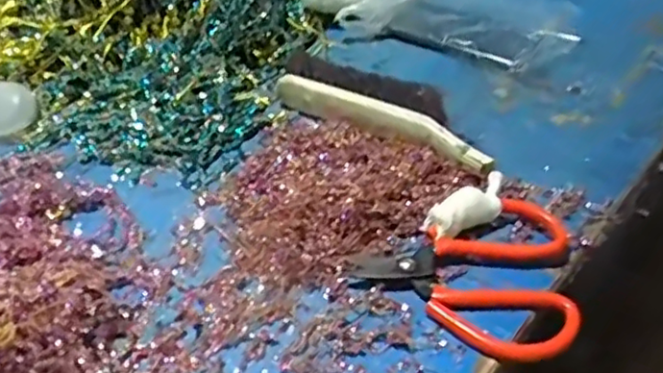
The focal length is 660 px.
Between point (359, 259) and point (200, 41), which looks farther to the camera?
point (200, 41)

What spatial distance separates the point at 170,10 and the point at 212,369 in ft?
1.389

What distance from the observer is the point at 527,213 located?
53.3 cm

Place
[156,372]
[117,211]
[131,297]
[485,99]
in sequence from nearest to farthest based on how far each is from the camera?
[156,372]
[131,297]
[117,211]
[485,99]

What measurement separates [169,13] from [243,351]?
0.414 m

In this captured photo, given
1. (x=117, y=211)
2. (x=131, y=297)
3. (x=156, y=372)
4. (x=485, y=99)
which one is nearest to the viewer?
(x=156, y=372)

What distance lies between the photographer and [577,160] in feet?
2.103

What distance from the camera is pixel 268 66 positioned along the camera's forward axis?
73.2 centimetres

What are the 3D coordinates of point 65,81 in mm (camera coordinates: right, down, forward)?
(-290, -115, 719)

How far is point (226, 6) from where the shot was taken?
705mm

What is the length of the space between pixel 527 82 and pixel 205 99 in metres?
0.328

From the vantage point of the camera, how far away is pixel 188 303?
509 mm

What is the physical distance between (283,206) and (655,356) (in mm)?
634

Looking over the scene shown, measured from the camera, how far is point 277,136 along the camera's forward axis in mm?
646

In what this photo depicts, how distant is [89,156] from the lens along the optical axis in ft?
2.106

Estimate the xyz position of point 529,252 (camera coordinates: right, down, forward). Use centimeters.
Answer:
(15.1, 5.0, 50.3)

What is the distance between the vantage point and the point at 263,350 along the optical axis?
1.563 ft

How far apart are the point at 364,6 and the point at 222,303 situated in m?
0.411

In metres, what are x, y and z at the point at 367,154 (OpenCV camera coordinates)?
(0.033, -0.029, 0.596)

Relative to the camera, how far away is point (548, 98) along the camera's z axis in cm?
65.9

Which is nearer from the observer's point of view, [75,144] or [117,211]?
[117,211]

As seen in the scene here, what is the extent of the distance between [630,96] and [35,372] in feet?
1.850

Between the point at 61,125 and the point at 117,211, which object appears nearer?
the point at 117,211
